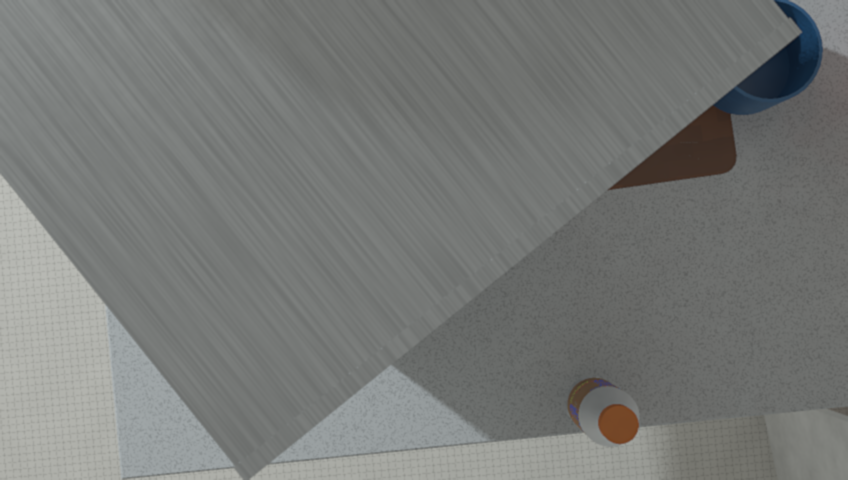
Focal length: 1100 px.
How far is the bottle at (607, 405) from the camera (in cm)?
90.4
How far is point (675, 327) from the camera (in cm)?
100.6
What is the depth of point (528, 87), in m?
0.353
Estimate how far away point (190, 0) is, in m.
0.353
